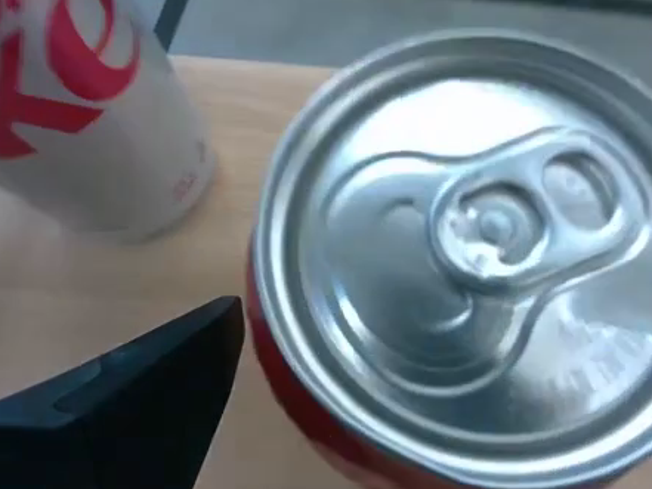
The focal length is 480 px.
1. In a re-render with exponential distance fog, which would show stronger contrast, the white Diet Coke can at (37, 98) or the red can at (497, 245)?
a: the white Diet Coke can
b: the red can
b: the red can
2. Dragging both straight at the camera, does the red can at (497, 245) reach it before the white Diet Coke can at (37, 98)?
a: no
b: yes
b: yes
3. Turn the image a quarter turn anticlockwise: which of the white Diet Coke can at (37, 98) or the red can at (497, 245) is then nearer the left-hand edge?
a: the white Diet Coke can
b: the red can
a: the white Diet Coke can
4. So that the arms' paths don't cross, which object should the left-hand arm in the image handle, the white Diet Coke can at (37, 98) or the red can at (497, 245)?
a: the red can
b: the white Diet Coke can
b: the white Diet Coke can
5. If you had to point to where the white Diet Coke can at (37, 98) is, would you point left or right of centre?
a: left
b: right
a: left
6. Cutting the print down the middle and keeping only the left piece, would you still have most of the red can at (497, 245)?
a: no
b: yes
a: no
